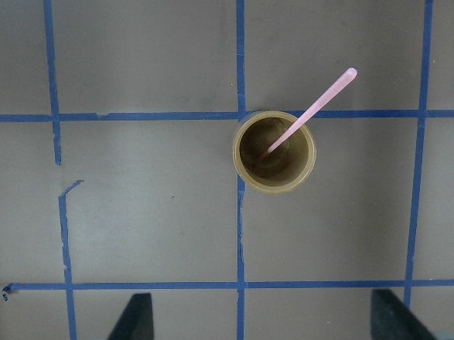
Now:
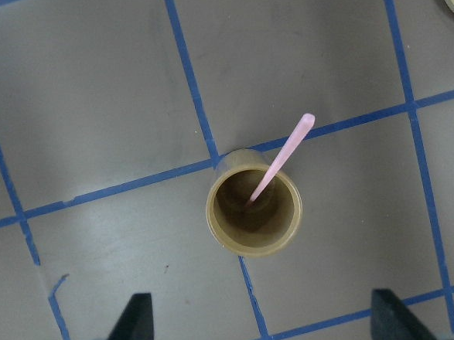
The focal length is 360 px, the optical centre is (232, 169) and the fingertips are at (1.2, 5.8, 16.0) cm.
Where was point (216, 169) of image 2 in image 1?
[242, 120]
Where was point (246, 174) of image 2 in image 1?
[265, 132]
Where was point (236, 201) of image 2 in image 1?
[251, 153]
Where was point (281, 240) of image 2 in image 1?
[289, 185]
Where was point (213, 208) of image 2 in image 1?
[239, 143]
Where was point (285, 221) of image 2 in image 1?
[294, 172]
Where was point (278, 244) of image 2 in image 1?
[286, 187]
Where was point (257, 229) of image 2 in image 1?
[267, 177]
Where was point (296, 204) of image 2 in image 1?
[310, 157]
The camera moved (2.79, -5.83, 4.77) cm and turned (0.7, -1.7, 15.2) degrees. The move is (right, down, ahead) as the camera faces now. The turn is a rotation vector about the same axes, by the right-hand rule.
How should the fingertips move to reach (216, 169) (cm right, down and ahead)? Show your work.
Same point in image 1: (242, 120)
Lens distortion: small
Without the rotation = (242, 120) rotated by (-0.7, 1.7, -15.2) degrees = (240, 122)
Shift in y = 122 - 169 = -47 px
Pixels from centre = 122 - 169 = -47 px
Depth = (focal length · move down - pixels from centre · move ahead) / shift = (360 · (-5.83) - (-47) · 4.77) / (-47) = (-2098.8 - (-224.19)) / (-47) = -1874.61 / (-47) = 39.9 cm
Right of the camera = (x - centre x) · depth / focal length = (216 - 232) · 39.9 / 360 = -1.8 cm
Down from the camera = (y - centre y) · depth / focal length = (169 - 169) · 39.9 / 360 = 0.0 cm
From the fingertips = (right, down, depth) - fingertips = (-1.8, 0.0, 39.9) - (1.2, 5.8, 16.0) = (-3.0, -5.8, 23.9) cm
Between the fingers? no
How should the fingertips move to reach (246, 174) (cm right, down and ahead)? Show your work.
Same point in image 1: (265, 132)
Lens distortion: small
Without the rotation = (265, 132) rotated by (-0.7, 1.7, -15.2) degrees = (265, 128)
Shift in y = 128 - 174 = -46 px
Pixels from centre = 128 - 169 = -41 px
Depth = (focal length · move down - pixels from centre · move ahead) / shift = (360 · (-5.83) - (-41) · 4.77) / (-46) = (-2098.8 - (-195.57)) / (-46) = -1903.23 / (-46) = 41.4 cm
Right of the camera = (x - centre x) · depth / focal length = (246 - 232) · 41.4 / 360 = 1.6 cm
Down from the camera = (y - centre y) · depth / focal length = (174 - 169) · 41.4 / 360 = 0.6 cm
From the fingertips = (right, down, depth) - fingertips = (1.6, 0.6, 41.4) - (1.2, 5.8, 16.0) = (0.4, -5.2, 25.4) cm
Between the fingers? no
